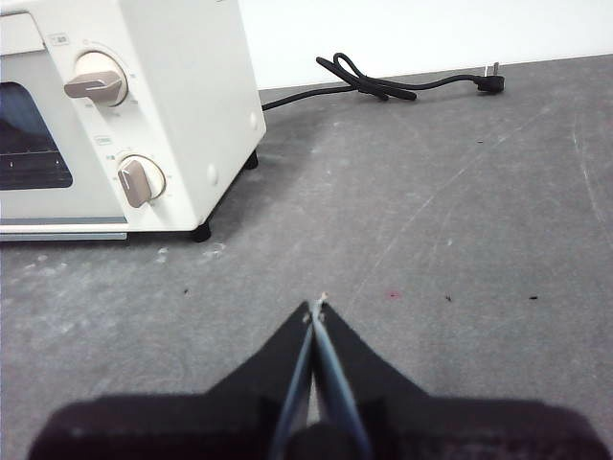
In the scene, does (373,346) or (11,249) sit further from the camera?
(11,249)

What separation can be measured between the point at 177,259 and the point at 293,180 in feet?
0.506

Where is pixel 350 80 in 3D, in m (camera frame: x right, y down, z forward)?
(0.050, -0.207, 0.605)

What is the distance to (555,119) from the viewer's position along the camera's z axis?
1.623 ft

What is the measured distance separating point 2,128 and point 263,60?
478mm

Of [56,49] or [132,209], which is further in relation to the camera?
[132,209]

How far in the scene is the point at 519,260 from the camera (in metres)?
0.310

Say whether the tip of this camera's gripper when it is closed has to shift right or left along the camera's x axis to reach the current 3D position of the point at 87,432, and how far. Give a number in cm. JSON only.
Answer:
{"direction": "left", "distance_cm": 2.7}

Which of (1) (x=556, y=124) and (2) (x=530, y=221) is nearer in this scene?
(2) (x=530, y=221)

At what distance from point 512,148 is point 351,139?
18.2 centimetres

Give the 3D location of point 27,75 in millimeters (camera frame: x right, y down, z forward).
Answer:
(-198, -106, 299)

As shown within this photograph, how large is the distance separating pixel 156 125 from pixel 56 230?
15.8cm

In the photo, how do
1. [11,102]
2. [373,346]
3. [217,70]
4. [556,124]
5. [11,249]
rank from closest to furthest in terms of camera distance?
[373,346] → [11,102] → [217,70] → [11,249] → [556,124]

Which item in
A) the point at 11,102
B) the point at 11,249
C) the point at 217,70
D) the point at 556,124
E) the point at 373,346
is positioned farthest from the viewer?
the point at 556,124

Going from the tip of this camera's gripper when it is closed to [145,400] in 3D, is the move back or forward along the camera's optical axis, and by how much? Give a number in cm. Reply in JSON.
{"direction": "back", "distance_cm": 7.7}

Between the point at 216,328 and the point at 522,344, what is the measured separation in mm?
192

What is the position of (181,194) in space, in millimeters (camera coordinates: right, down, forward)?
(-103, -27, 337)

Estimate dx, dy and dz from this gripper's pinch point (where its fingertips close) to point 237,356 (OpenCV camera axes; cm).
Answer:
(-4.9, 5.5, 13.9)

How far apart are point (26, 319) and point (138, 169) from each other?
14.6 cm

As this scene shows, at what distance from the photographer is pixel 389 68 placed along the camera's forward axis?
0.713 m

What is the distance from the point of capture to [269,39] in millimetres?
713

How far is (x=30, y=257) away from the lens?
0.406m

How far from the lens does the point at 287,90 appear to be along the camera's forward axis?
736mm

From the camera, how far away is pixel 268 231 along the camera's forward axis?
1.273 ft

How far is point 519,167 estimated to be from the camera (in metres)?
0.417

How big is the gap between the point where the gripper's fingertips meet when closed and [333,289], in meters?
0.180

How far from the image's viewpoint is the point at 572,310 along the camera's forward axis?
0.266 m
